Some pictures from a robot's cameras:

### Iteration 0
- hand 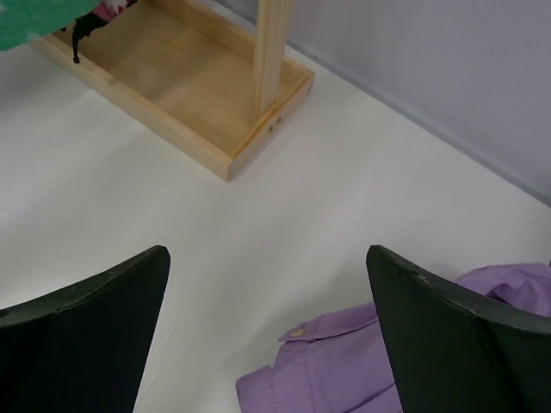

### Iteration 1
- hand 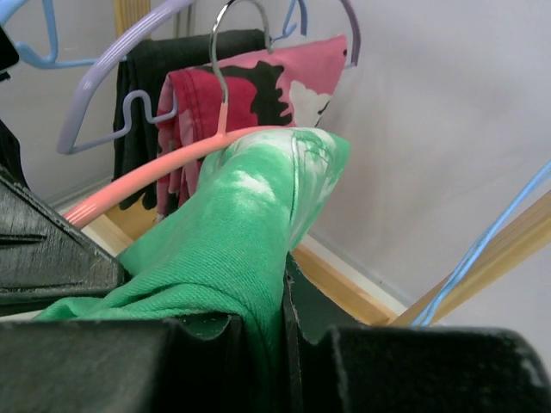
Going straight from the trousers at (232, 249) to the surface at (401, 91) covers 53.2 cm.
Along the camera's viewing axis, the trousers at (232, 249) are 8.9 cm out.
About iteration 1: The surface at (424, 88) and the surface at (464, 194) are 18.8 cm apart.
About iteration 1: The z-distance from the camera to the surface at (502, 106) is 47.0 cm.
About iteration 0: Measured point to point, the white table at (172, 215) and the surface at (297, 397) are 30.1 cm apart.
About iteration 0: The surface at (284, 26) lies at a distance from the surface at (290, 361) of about 37.1 cm.
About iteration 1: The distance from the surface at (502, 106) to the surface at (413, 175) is 16.6 cm.
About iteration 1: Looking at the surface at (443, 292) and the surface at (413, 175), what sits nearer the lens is the surface at (443, 292).
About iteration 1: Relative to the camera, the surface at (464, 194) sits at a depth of 55.7 cm.
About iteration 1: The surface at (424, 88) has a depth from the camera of 51.4 cm.
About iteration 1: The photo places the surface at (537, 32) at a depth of 41.4 cm.
